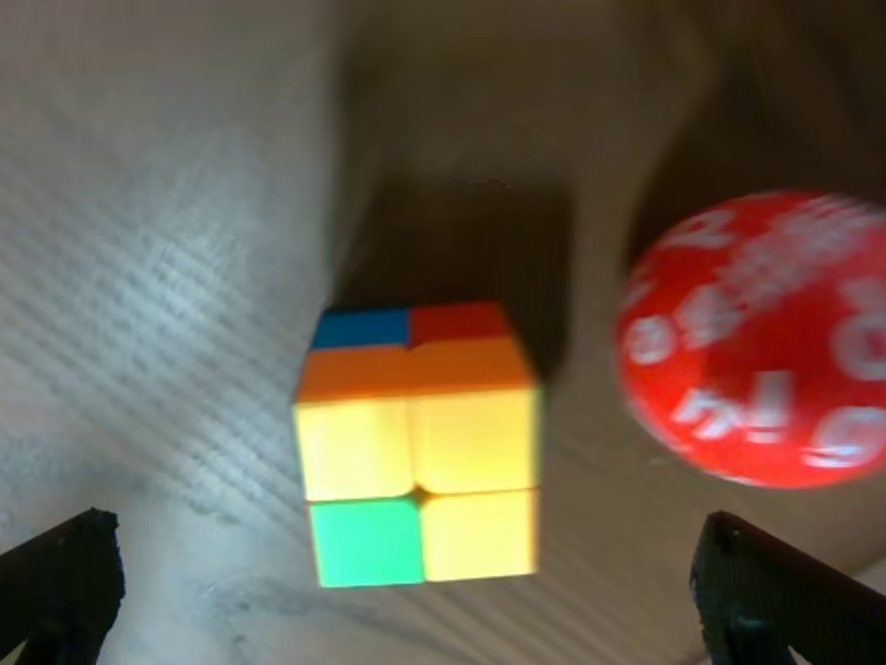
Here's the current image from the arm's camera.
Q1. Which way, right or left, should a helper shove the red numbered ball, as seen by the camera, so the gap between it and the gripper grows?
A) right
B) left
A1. A)

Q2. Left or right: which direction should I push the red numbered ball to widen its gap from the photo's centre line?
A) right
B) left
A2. A)

